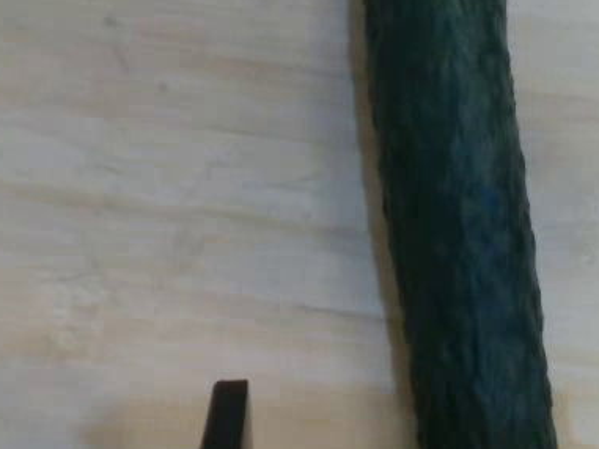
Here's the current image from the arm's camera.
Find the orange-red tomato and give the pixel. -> I don't see the orange-red tomato anywhere in the frame.
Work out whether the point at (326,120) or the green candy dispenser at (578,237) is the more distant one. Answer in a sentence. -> I can't see the green candy dispenser here.
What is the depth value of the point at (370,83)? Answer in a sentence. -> The point at (370,83) sits about 0.274m away.
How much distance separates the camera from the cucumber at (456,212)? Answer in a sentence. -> Its depth is about 0.244m.
